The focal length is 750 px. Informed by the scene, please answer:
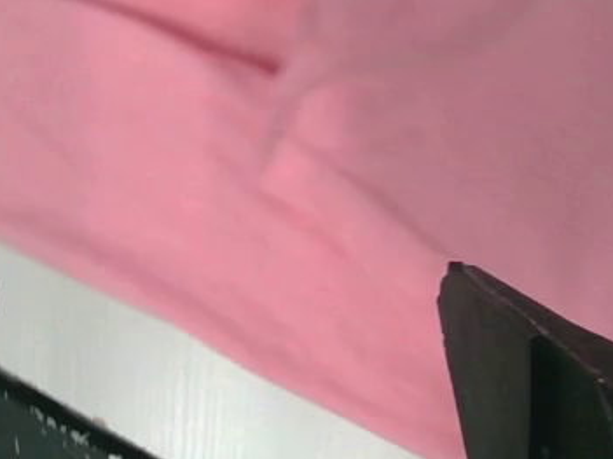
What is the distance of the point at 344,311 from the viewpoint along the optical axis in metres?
0.256

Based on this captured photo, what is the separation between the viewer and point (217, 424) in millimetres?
305

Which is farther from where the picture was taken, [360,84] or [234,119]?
[234,119]

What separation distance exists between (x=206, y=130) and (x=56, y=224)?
0.094 meters

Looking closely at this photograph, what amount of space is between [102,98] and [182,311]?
8.8cm

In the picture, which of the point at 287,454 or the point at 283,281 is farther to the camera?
the point at 287,454

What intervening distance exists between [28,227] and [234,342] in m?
0.111

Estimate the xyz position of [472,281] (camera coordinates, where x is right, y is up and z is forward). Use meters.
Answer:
(0.028, -0.009, 0.131)

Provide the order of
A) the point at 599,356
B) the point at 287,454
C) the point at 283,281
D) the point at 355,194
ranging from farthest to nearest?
the point at 287,454 → the point at 283,281 → the point at 355,194 → the point at 599,356

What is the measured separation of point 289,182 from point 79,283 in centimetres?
12.1

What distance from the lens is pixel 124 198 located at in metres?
0.288

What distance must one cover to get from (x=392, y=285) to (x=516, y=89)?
73 mm

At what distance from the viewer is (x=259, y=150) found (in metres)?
0.252

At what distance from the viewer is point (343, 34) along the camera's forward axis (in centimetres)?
22.5

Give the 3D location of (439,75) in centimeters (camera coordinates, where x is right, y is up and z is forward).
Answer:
(3.7, 4.4, 21.5)

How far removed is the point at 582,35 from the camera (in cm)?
19.5

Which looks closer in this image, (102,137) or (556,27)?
(556,27)

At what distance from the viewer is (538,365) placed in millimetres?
101

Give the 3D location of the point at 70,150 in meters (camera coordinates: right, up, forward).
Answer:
(-0.096, 0.032, 0.294)

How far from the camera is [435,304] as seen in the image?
9.43 inches

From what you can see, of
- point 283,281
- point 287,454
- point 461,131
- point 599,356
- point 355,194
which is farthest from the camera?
point 287,454

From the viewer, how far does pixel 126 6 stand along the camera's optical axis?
0.259 meters

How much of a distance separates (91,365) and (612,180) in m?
0.230
